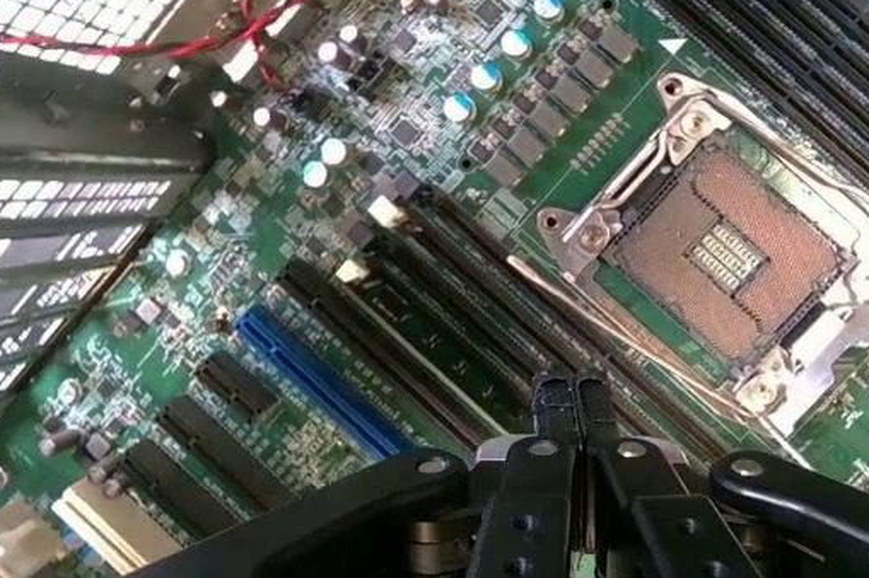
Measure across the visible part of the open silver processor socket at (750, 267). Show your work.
Real span ≈ 8.5 cm
Edge pixels: (629, 159), (844, 351)
Apparent span = √((844 − 629)² + (351 − 159)²) = 288 px
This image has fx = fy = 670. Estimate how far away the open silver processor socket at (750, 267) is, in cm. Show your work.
Depth = focal length × real span ÷ apparent span = 670 × 8.5 ÷ 288 = 19.8 cm
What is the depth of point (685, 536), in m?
0.082
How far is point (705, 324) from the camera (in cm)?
20.6
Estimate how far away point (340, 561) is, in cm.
8.7
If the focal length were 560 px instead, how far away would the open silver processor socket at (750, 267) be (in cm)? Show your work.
Depth = focal length × real span ÷ apparent span = 560 × 8.5 ÷ 288 = 16.5 cm
